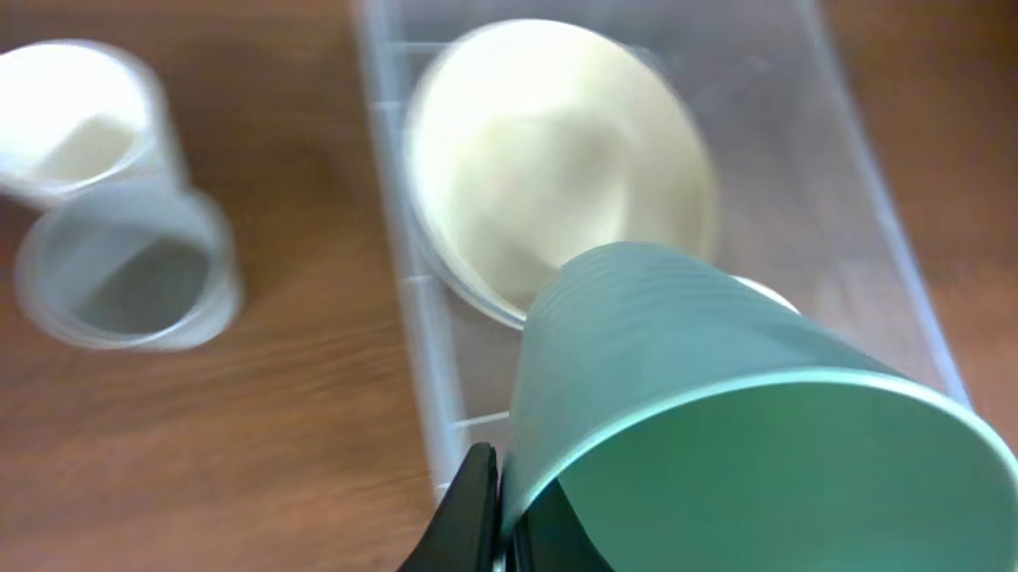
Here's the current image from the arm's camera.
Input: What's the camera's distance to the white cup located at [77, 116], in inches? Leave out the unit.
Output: 11.0
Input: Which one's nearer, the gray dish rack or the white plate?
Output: white plate
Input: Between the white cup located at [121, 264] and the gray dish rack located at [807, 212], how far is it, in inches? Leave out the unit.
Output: 20.2
